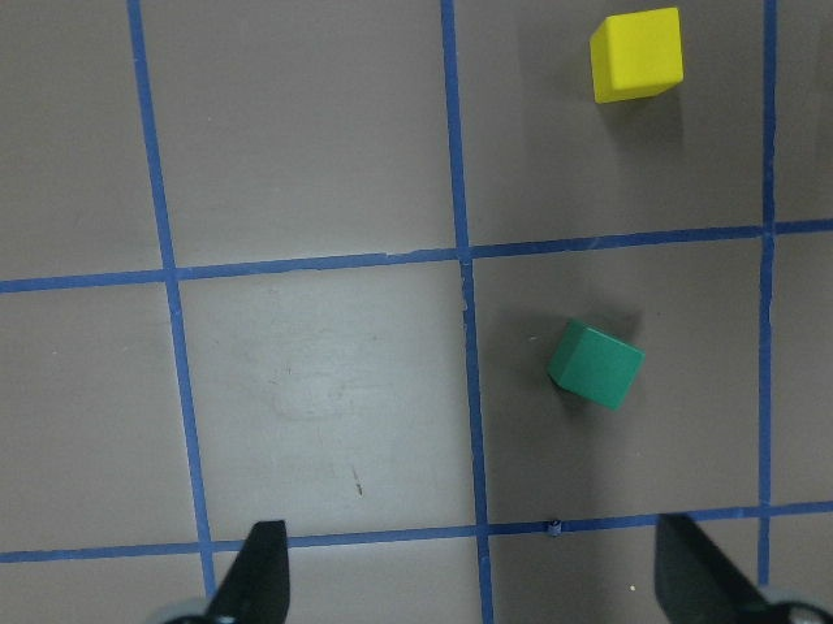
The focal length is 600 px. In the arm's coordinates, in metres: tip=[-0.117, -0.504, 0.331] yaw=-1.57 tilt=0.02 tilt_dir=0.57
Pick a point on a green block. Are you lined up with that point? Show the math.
Green block: pixel (594, 364)
Going straight down, the gripper lands at: (442, 343)
Gap right in the picture ≈ 0.111 m
Gap up in the picture ≈ -0.011 m
Picture right, in the arm's axes = (cos(yaw), sin(yaw)) = (cos(-1.57), sin(-1.57)) = (0.001, -1.000)
Picture up, in the arm's axes = (-sin(yaw), cos(yaw)) = (1.000, 0.001)
Move = gap right · picture right + gap up · picture up = 0.111 · (0.001, -1.000) + (-0.011) · (1.000, 0.001) = (-0.011, -0.111) m
New position = tip + move = (-0.117, -0.504) + (-0.011, -0.111) = (-0.128, -0.615) m
Distance to move = √((-0.011)² + (-0.111)²) = 0.112 m
Lined up (within 0.02 m)? 0.112 ≥ 0.02, so no
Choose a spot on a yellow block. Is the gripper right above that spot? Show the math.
Yellow block: pixel (634, 46)
Going straight down, the gripper lands at: (442, 343)
Gap right in the picture ≈ 0.136 m
Gap up in the picture ≈ 0.213 m
Picture right, in the arm's axes = (cos(yaw), sin(yaw)) = (cos(-1.57), sin(-1.57)) = (0.001, -1.000)
Picture up, in the arm's axes = (-sin(yaw), cos(yaw)) = (1.000, 0.001)
Move = gap right · picture right + gap up · picture up = 0.136 · (0.001, -1.000) + 0.213 · (1.000, 0.001) = (0.213, -0.136) m
New position = tip + move = (-0.117, -0.504) + (0.213, -0.136) = (0.096, -0.640) m
Distance to move = √(0.213² + (-0.136)²) = 0.253 m
Lined up (within 0.02 m)? 0.253 ≥ 0.02, so no
